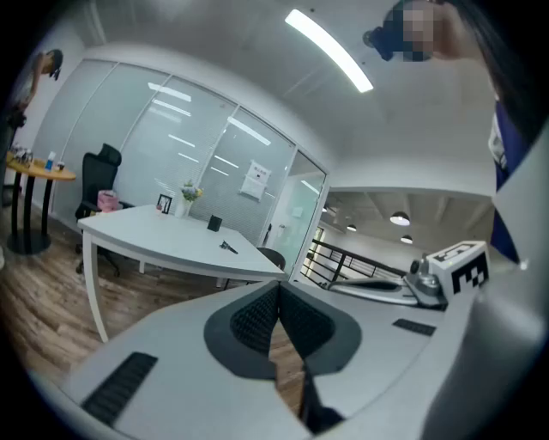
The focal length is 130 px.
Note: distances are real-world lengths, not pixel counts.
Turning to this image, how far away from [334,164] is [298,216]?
1458 mm

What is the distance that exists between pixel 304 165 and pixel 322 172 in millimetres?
496

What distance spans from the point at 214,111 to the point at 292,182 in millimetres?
1556

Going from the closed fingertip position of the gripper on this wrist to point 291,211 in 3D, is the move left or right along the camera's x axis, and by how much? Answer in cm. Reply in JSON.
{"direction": "right", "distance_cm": 24.8}

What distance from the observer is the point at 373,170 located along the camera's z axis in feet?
6.309

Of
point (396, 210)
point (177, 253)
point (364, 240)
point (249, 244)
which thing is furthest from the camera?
point (364, 240)

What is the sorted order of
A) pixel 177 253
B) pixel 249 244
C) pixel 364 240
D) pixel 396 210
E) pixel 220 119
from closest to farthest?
pixel 177 253, pixel 249 244, pixel 220 119, pixel 396 210, pixel 364 240

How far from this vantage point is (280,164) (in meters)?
1.917

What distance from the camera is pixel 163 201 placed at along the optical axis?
89.4 centimetres

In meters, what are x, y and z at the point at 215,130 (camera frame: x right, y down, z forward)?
(-0.764, -1.132, 1.357)

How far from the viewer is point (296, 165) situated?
2.113 m

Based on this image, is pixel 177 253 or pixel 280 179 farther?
pixel 280 179

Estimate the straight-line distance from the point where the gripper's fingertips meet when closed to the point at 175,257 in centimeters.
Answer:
49.3

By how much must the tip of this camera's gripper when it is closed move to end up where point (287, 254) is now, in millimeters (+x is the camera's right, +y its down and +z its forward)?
(202, 588, 2220)

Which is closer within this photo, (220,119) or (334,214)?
(220,119)

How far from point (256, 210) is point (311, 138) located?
5.593ft

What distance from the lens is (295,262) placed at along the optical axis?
2444 millimetres

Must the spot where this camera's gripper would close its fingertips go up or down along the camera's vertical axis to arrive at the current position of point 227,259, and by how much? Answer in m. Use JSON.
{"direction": "down", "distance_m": 0.140}

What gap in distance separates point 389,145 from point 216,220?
2.993 metres

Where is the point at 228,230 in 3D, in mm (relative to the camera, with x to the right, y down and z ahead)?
(-513, 116, 1342)

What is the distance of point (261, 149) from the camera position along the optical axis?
67.73 inches

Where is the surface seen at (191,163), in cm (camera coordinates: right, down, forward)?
(-99.5, -66.2, 129.8)

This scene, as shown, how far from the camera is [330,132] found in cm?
237.2

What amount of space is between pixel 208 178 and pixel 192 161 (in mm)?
270

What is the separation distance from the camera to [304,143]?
2087 mm

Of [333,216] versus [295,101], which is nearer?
[295,101]

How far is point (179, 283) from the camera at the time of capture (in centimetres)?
115.8
